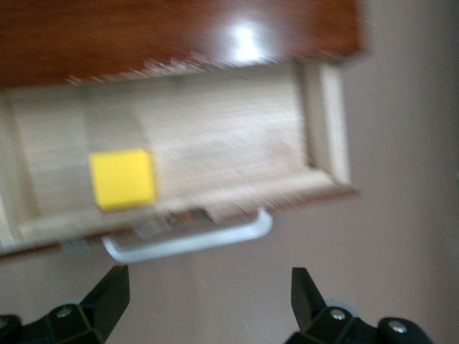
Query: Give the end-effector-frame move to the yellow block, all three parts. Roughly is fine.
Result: left: 9 centimeters, up: 5 centimeters and forward: 10 centimeters
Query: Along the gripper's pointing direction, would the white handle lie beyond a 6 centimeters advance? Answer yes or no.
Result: yes
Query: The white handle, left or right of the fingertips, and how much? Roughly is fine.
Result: left: 3 centimeters
